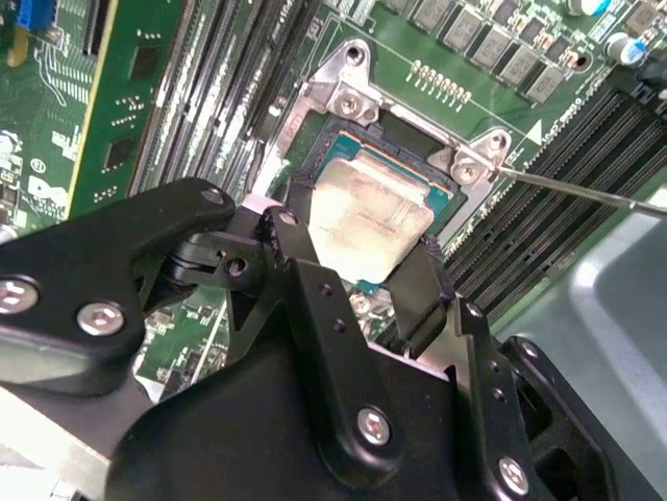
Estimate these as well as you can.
**Please determine whether point <354, 218> is closer to the camera than point <550, 420>.**
no

**Give an estimate of the distance between point <261, 72> and point <36, 221>. (in inches)**
approximately 4.4 inches

**Could you work out the distance between point <550, 420> and point <354, 218> in inches?**
approximately 3.2 inches

**How far is point <36, 221> from where the picture was taken in inches?**
approximately 6.4 inches

**If you stretched a string from point <279, 139> straight to point <217, 355>, how long would it be in inches?**
approximately 4.7 inches

**Point <217, 355>: how much farther than point <261, 72> in inches?**
approximately 3.1 inches

**How far is point <545, 256> from where the picture was taken in inches?**
approximately 6.5 inches

